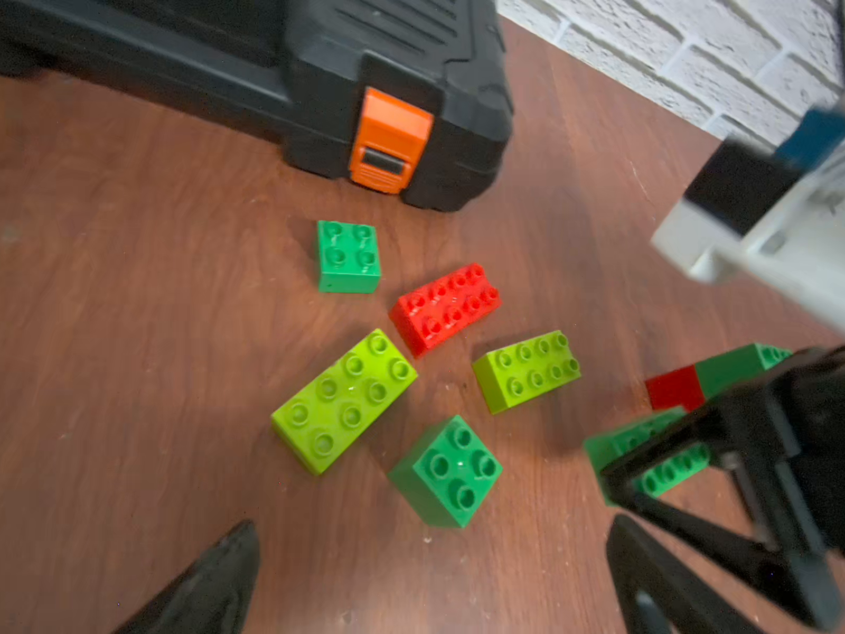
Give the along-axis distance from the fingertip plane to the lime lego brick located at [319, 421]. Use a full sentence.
Along the tool axis, the lime lego brick located at [319, 421] sits beyond the tool tip by 6.0 cm.
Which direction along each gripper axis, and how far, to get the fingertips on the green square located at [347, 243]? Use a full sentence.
In gripper coordinates, the offset from the fingertips to the green square located at [347, 243] is 5.0 cm to the left, 3.7 cm up and 13.4 cm forward.
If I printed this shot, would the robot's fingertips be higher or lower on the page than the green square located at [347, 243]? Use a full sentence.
The robot's fingertips are lower in the shot.
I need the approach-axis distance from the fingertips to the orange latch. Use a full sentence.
The fingertips would come level with the orange latch after a forward move of 15.3 cm.
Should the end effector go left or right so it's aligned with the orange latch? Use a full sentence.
To center on the orange latch, the arm must translate left.
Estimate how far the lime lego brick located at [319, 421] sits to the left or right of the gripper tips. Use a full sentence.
Seen from the wrist camera, the lime lego brick located at [319, 421] is offset from the fingertips by 5.2 cm to the left.
